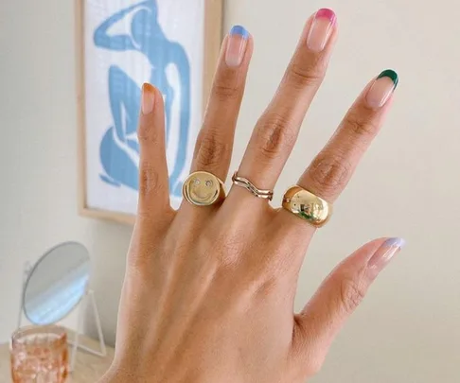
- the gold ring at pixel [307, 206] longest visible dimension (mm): 20
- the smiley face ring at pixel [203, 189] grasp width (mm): 17
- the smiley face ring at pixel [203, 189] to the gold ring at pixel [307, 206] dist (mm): 43
